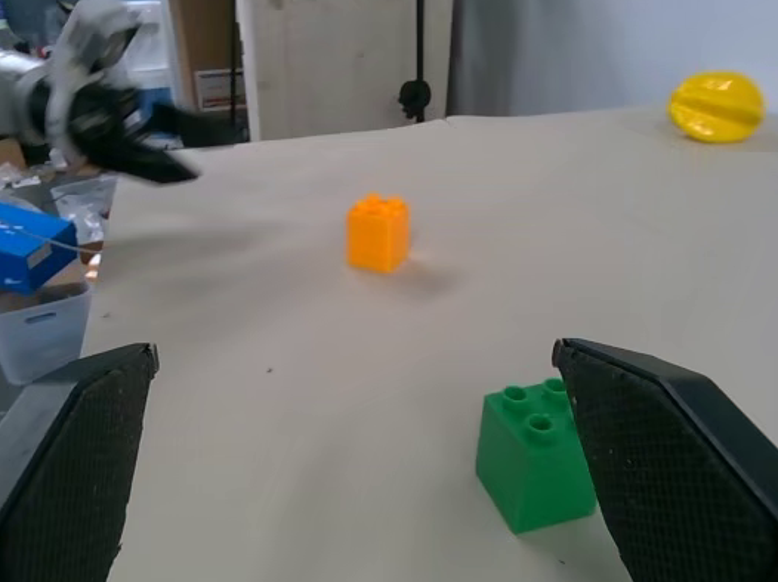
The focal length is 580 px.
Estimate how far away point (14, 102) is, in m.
0.39
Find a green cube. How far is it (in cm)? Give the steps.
Position in the image: (533, 471)
Endpoints: (508, 387), (548, 524)
Span in the image = sqrt((548 - 508)^2 + (524 - 387)^2) = 143 px
Actual span: about 4.8 cm
Depth = focal length * actual span / span in the image = 580 * 4.8 / 143 = 19.5 cm
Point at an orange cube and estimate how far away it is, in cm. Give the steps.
Position in the image: (377, 222)
Endpoints: (378, 195), (378, 271)
Span in the image = 271 - 195 = 76 px
Actual span: about 4.8 cm
Depth = focal length * actual span / span in the image = 580 * 4.8 / 76 = 36.6 cm
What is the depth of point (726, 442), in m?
0.07
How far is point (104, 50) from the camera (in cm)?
36.3
